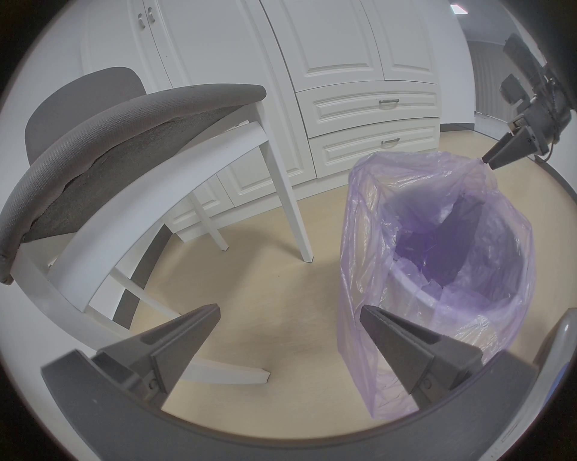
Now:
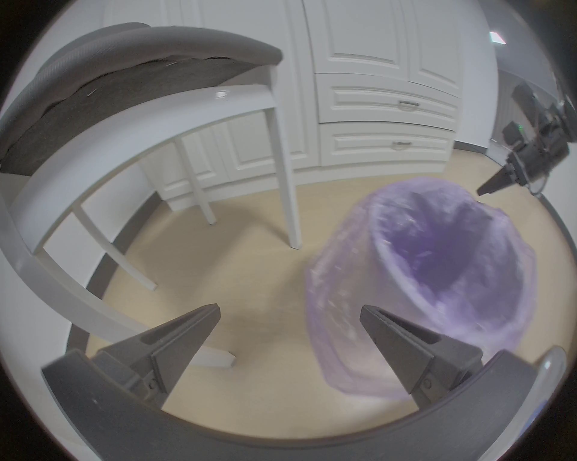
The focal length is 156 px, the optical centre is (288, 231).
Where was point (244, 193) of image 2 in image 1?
[250, 215]
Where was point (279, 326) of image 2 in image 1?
[305, 337]
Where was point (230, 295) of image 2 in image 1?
[254, 316]
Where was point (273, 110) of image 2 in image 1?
[267, 143]
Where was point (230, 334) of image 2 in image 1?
[260, 352]
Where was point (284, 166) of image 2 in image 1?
[286, 190]
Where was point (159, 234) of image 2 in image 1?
[174, 267]
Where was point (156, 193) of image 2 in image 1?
[165, 226]
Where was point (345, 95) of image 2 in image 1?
[328, 106]
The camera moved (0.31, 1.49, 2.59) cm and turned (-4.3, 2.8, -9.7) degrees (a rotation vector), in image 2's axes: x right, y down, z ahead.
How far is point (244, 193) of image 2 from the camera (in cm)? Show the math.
Match in image 1: (250, 215)
Lens distortion: small
Without the rotation = (250, 215) rotated by (4.3, -2.8, 9.7) degrees = (246, 196)
Disparity in y = 196 - 193 = 3 px, too small to triangulate
Depth by eye ≈ 71.4 cm
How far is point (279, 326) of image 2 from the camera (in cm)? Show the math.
Match in image 1: (305, 337)
Lens distortion: too large to triangulate
Depth by eye ≈ 30.0 cm
